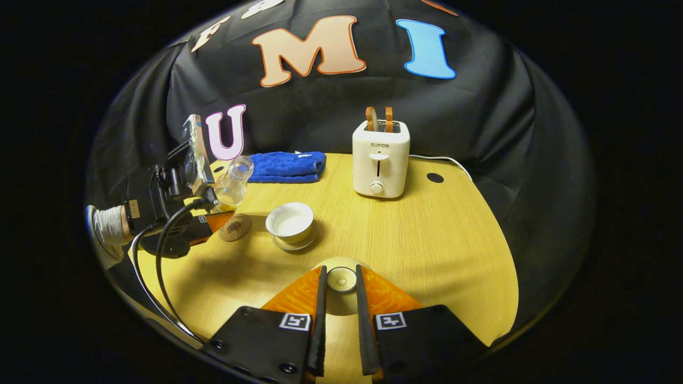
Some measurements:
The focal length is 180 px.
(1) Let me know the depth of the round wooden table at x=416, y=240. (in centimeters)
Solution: 29.6 cm
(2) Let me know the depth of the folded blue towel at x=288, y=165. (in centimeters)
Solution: 52.3 cm
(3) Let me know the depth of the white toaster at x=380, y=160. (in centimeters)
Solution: 33.9 cm
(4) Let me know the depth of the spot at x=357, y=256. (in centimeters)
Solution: 28.2 cm
